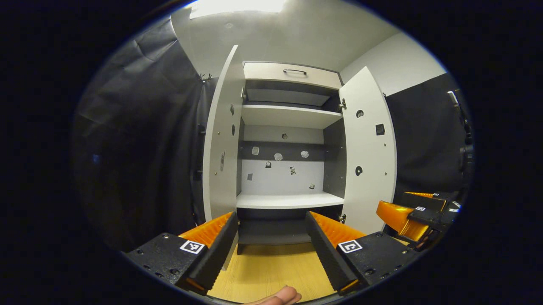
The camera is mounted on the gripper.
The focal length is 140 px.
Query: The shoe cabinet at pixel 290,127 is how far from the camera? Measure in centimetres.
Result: ~80.2 cm
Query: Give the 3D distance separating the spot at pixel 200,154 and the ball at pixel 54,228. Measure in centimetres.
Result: I don't see any ball in this image.
